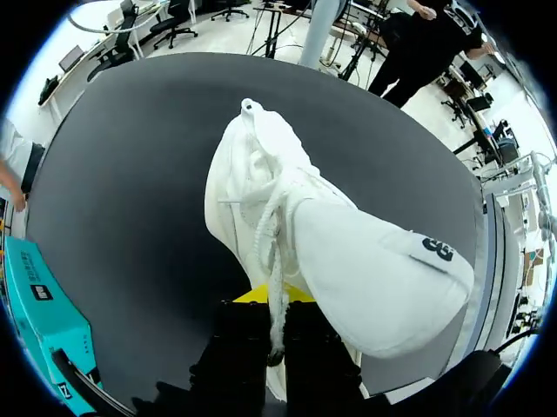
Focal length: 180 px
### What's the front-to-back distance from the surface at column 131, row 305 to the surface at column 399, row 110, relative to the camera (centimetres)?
15.7 centimeters

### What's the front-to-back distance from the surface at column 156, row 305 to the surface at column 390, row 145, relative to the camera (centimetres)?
11.0 centimeters

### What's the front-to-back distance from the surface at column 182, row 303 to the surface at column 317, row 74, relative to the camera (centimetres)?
12.9 centimeters

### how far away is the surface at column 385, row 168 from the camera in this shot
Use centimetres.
29.2 centimeters

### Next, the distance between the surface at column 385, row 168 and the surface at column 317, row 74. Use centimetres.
27.0 centimeters

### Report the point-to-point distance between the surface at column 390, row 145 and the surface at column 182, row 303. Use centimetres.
46.0 centimeters

